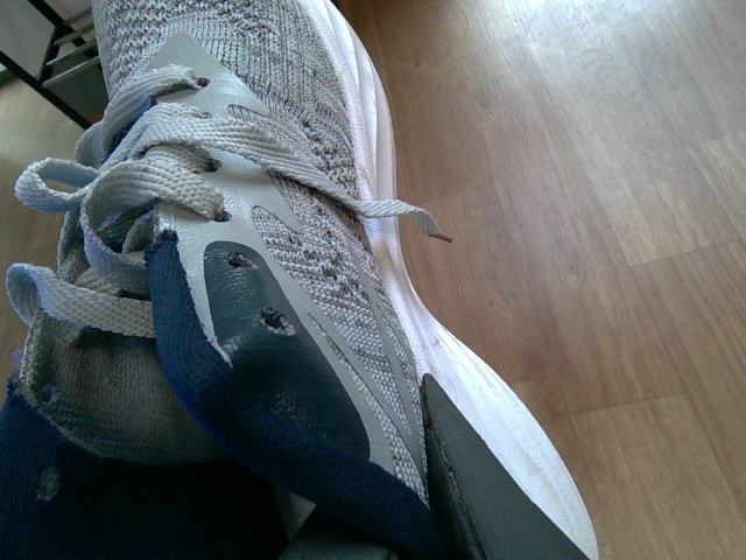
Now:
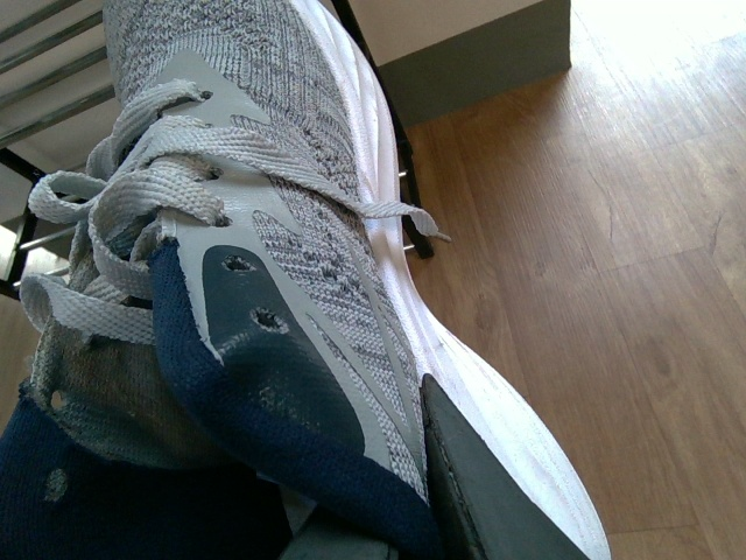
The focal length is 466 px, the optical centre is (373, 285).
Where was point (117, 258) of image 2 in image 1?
moved
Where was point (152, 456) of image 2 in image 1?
moved
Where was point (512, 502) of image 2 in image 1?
on the gripper
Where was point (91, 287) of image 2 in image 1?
moved
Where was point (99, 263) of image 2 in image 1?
moved
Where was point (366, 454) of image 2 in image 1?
on the gripper
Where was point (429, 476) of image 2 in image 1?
on the gripper
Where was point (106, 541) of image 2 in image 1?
on the gripper
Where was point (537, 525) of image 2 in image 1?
on the gripper
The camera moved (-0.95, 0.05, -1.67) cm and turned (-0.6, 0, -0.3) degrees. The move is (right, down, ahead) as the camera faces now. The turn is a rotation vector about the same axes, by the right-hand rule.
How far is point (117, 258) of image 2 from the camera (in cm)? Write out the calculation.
In image 1: it moved, so can't triangulate
Estimated depth ~ 8.7 cm
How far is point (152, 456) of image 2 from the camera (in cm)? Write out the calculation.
In image 1: it moved, so can't triangulate
Estimated depth ~ 10.2 cm
